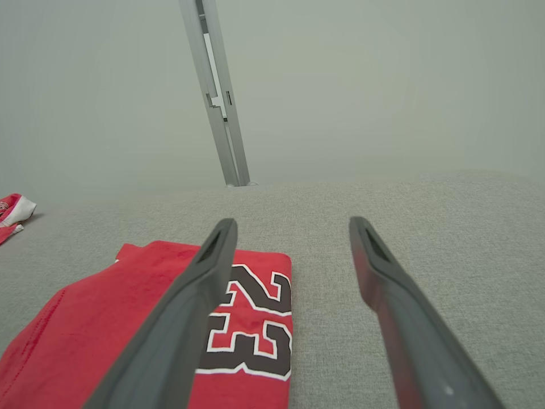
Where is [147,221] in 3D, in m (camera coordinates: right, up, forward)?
(-0.189, -0.026, 0.432)

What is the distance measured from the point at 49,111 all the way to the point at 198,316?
1.001 metres

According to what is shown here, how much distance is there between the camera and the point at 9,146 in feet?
2.824

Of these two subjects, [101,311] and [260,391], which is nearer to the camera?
[260,391]

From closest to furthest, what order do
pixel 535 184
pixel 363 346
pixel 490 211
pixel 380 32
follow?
pixel 363 346 → pixel 490 211 → pixel 535 184 → pixel 380 32

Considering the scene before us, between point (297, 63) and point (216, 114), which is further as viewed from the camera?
point (216, 114)

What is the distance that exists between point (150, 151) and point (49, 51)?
13.86 inches

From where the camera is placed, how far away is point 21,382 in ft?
0.624

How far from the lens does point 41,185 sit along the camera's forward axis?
0.919m

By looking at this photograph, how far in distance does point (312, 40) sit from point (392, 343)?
73.2 cm

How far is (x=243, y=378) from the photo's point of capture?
0.588ft

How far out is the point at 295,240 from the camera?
0.333 meters

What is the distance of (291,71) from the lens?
0.696 meters

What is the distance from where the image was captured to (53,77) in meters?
0.755

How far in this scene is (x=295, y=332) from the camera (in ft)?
0.754

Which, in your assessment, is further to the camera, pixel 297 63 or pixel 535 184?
pixel 297 63

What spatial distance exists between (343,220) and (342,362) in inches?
7.25

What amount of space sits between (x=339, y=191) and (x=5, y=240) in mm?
552

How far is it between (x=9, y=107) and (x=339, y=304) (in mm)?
1061

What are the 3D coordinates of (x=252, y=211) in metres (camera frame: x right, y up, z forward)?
(-0.028, -0.010, 0.411)

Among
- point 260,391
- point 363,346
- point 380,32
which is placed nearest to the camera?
point 260,391

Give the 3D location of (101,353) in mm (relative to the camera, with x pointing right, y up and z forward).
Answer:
(-126, -110, 207)

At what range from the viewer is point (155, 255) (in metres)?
0.257
